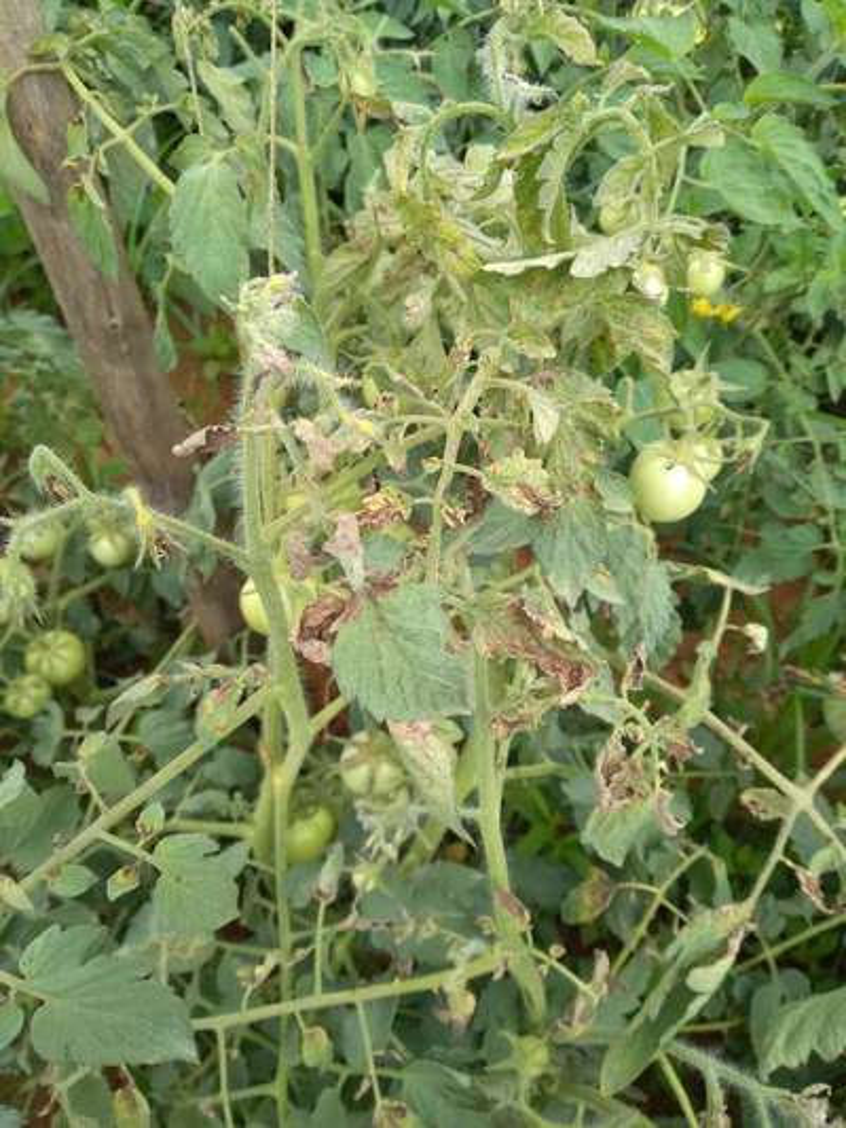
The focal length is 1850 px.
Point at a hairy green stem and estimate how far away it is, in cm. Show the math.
Position in the image: (280, 697)
Endpoints: (248, 360), (286, 1116)
Span in the image = √((286 − 248)² + (1116 − 360)²) = 757 px
Physical span ≈ 38.1 cm
Depth = focal length × physical span / span in the image = 1850 × 38.1 / 757 = 93.1 cm
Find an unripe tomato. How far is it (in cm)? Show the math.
Position in the image: (665, 483)
Endpoints: (644, 447), (684, 517)
Span in the image = √((684 − 644)² + (517 − 447)²) = 81 px
Physical span ≈ 4.4 cm
Depth = focal length × physical span / span in the image = 1850 × 4.4 / 81 = 100.5 cm
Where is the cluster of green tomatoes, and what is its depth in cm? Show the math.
Position in the image: (694, 451)
Endpoints: (627, 214), (677, 519)
Span in the image = √((677 − 627)² + (519 − 214)²) = 309 px
Physical span ≈ 16.9 cm
Depth = focal length × physical span / span in the image = 1850 × 16.9 / 309 = 101.2 cm
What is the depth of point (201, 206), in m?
0.943
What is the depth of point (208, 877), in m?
0.919
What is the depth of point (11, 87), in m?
1.034
